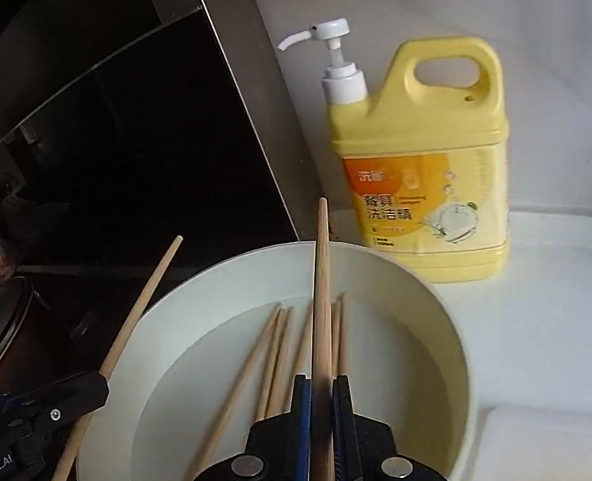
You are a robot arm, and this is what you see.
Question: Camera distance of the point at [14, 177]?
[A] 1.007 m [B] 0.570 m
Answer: B

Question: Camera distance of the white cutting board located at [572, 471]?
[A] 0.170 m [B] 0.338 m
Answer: A

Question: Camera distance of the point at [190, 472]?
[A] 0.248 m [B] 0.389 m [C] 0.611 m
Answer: A

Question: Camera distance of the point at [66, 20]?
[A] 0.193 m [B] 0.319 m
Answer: B

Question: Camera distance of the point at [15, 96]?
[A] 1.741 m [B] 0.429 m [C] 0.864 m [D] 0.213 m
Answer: B

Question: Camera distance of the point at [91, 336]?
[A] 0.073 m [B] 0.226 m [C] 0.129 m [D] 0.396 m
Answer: D

